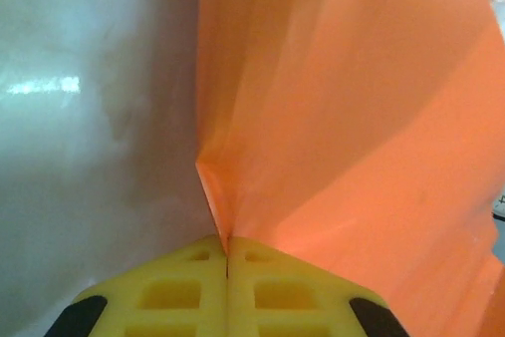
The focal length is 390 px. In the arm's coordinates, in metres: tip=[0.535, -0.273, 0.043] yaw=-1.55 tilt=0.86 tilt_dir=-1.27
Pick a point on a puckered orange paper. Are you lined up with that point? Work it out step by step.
Puckered orange paper: at (361, 107)
Spot straight below the gripper: (173, 227)
Error right in the image ≈ 0.082 m
Error up in the image ≈ 0.022 m
Image right, in the arm's axes = (cos(yaw), sin(yaw)) = (cos(-1.55), sin(-1.55)) = (0.021, -1.000)
Image up, in the arm's axes = (-sin(yaw), cos(yaw)) = (1.000, 0.021)
Move = error right × image right + error up × image up = 0.082 × (0.021, -1.000) + 0.022 × (1.000, 0.021) = (0.024, -0.082) m
Goal = tip + move = (0.535, -0.273) + (0.024, -0.082) = (0.559, -0.355) m
Distance to move = √(0.024² + (-0.082)²) = 0.085 m
Lined up (within 0.02 m)? 0.085 ≥ 0.02, so no
